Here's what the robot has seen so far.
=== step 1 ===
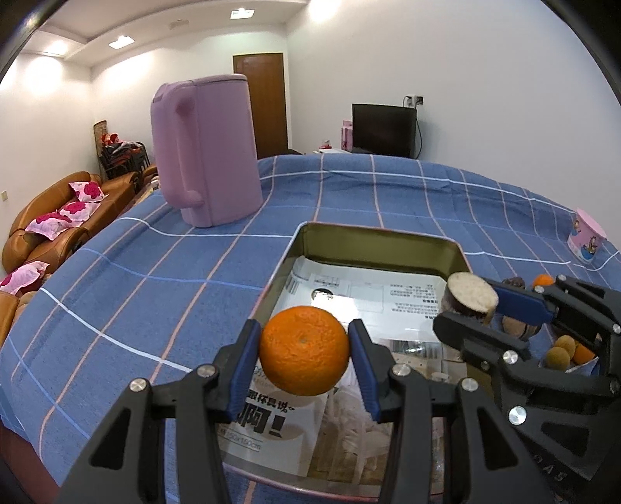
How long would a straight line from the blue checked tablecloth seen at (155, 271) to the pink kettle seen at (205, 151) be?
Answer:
6.4 inches or so.
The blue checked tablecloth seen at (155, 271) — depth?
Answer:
I'd estimate 9.3 inches.
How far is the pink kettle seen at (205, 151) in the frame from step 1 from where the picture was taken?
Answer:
It's about 10.3 inches away.
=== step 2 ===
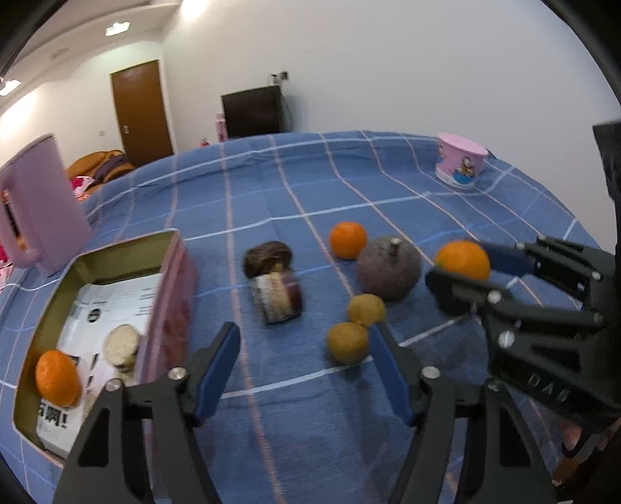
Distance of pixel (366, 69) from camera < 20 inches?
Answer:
nope
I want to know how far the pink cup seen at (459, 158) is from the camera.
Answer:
Around 12.4 inches.
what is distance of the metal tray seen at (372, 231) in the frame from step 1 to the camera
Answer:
Somewhere near 8.1 inches.
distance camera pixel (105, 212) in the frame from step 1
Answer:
Roughly 63.3 inches from the viewpoint.
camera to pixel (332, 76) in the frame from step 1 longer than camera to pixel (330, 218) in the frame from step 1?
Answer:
yep
